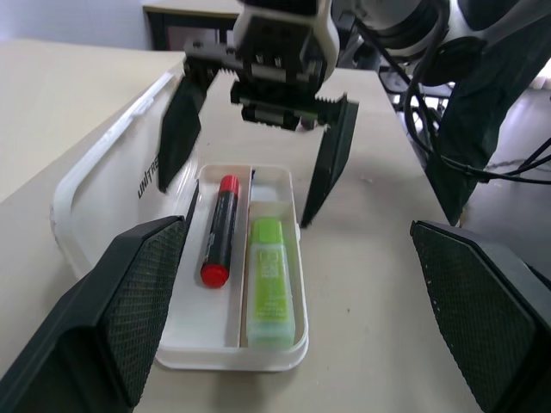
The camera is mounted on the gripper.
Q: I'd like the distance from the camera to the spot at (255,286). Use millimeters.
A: approx. 207 mm
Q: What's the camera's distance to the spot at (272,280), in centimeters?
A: approx. 20.9 cm
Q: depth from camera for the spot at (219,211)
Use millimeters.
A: approx. 265 mm
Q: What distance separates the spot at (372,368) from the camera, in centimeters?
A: approx. 19.3 cm
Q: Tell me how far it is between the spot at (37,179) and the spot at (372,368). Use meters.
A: approx. 0.343 m
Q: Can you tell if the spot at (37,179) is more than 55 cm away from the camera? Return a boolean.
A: false
